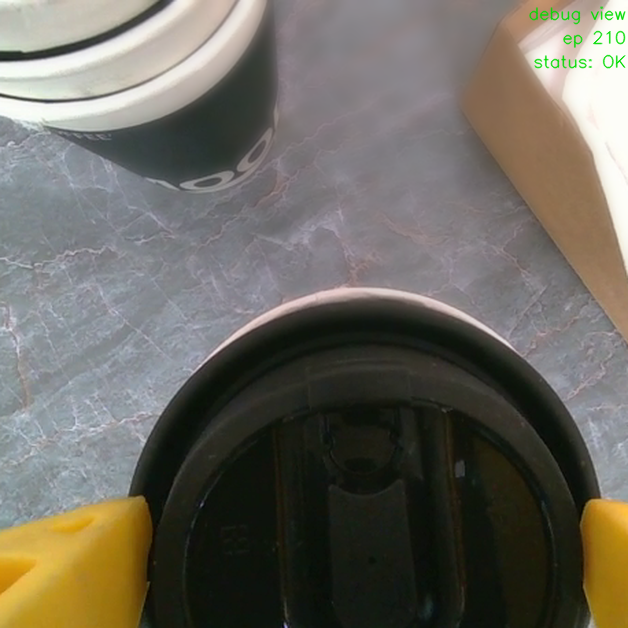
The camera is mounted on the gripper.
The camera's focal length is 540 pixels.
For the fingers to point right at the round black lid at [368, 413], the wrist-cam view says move up.
